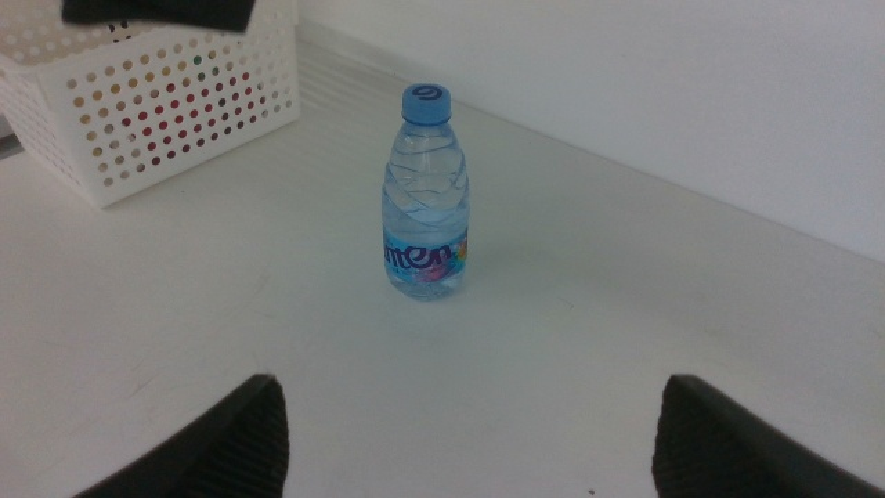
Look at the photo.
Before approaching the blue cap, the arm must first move one inch to the left and one inch up.
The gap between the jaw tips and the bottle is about thirteen inches.
